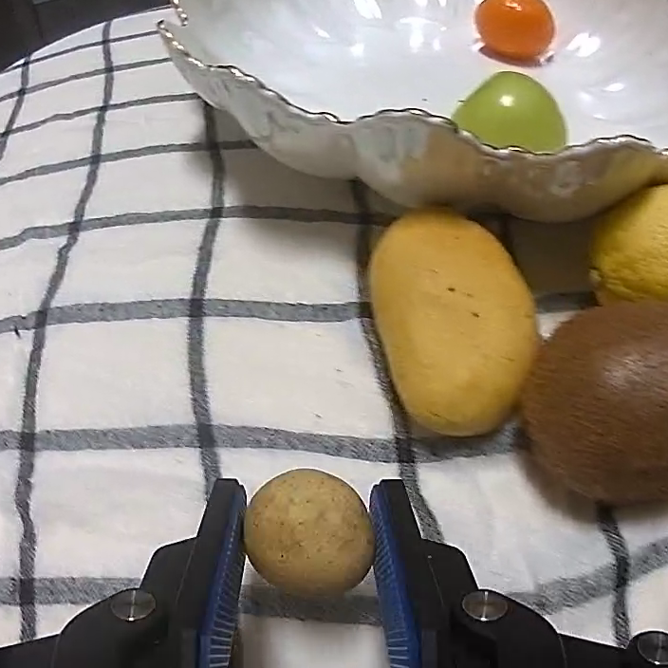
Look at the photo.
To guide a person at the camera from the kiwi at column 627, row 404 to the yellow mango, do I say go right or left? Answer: left
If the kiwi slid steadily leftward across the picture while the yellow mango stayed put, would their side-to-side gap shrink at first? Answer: yes
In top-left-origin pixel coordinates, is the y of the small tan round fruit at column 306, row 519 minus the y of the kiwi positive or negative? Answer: positive
